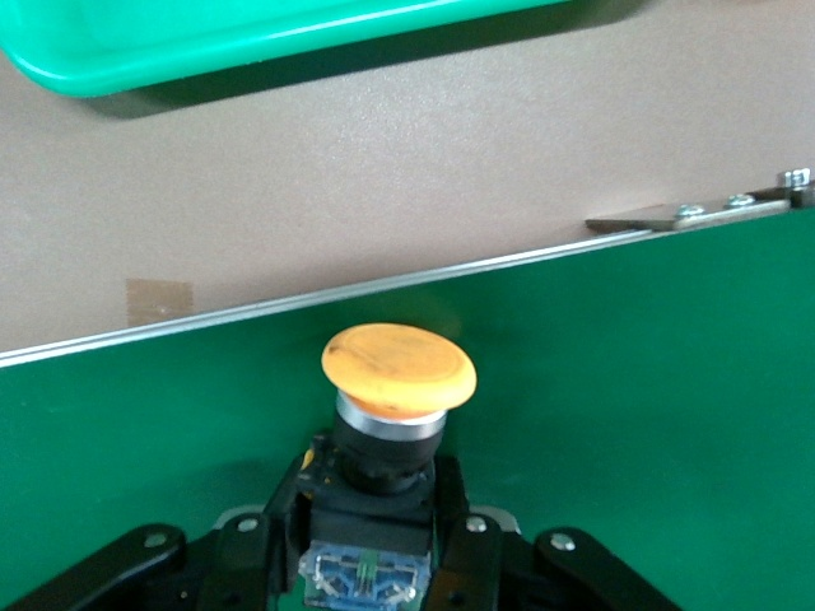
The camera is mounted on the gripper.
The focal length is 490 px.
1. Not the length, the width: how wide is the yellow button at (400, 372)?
3.9 cm
